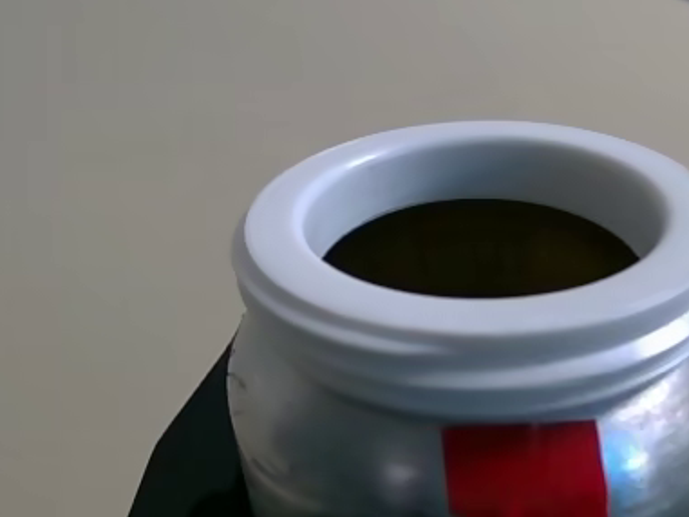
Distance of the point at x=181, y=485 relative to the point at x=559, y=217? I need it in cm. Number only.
6.1
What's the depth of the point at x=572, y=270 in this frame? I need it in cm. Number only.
9.9
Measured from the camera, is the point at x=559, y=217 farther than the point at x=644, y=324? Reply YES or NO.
YES.
